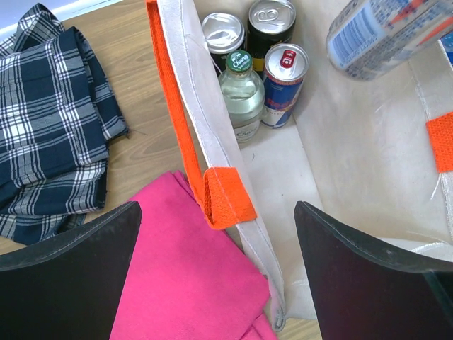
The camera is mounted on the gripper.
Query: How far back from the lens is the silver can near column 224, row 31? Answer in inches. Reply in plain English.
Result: In camera coordinates, the silver can near column 224, row 31 has a depth of 12.4 in.
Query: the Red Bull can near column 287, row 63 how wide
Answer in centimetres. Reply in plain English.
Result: From the image, the width of the Red Bull can near column 287, row 63 is estimated at 4.5 cm.
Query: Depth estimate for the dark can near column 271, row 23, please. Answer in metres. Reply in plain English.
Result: Relative to the camera, the dark can near column 271, row 23 sits at a depth of 0.319 m.
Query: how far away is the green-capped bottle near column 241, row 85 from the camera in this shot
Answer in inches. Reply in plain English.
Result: The depth of the green-capped bottle near column 241, row 85 is 11.9 in.
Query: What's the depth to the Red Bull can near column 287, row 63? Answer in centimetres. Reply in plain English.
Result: The Red Bull can near column 287, row 63 lies at roughly 31.9 cm from the camera.
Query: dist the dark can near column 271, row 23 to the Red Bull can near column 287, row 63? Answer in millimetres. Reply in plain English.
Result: Between the dark can near column 271, row 23 and the Red Bull can near column 287, row 63, the distance is 50 mm.
